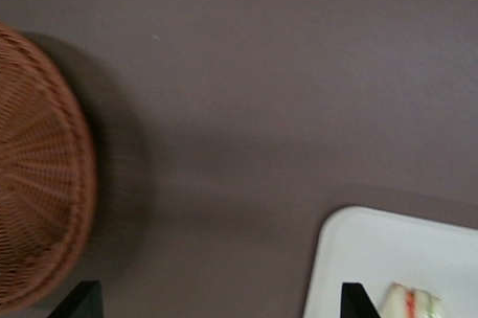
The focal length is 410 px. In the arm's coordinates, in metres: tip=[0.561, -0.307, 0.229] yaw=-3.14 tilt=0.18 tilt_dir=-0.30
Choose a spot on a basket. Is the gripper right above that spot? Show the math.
Basket: pixel (6, 167)
Spot straight below the gripper: (282, 185)
Error right in the image ≈ -0.279 m
Error up in the image ≈ 0.015 m
Image right, in the arm's axes = (cos(yaw), sin(yaw)) = (cos(-3.14), sin(-3.14)) = (-1.000, -0.002)
Image up, in the arm's axes = (-sin(yaw), cos(yaw)) = (0.002, -1.000)
Move = error right × image right + error up × image up = -0.279 × (-1.000, -0.002) + 0.015 × (0.002, -1.000) = (0.279, -0.014) m
Goal = tip + move = (0.561, -0.307) + (0.279, -0.014) = (0.840, -0.321) m
Distance to move = √(0.279² + (-0.014)²) = 0.279 m
Lined up (within 0.02 m)? 0.279 ≥ 0.02, so no
